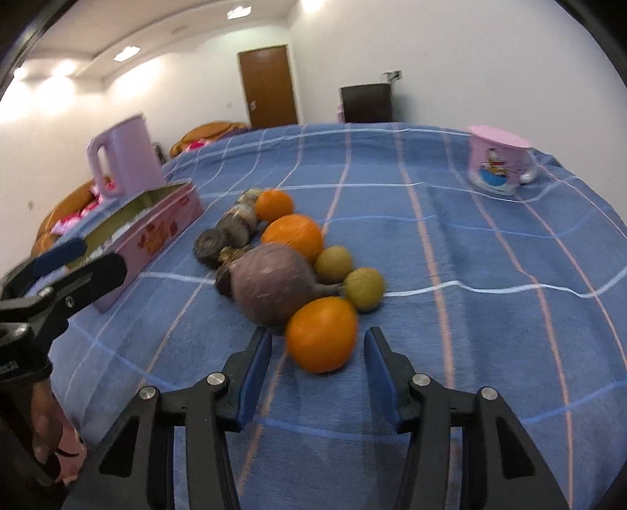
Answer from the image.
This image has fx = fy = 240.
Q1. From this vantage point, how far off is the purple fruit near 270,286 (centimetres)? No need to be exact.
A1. 11

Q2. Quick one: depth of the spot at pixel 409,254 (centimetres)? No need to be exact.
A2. 18

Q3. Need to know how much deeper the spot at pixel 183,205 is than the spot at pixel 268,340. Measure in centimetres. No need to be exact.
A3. 15

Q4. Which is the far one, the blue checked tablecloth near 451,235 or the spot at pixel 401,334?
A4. blue checked tablecloth near 451,235

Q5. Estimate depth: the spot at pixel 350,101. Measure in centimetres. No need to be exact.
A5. 166

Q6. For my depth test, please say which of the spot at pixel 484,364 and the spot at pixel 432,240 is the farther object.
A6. spot at pixel 432,240

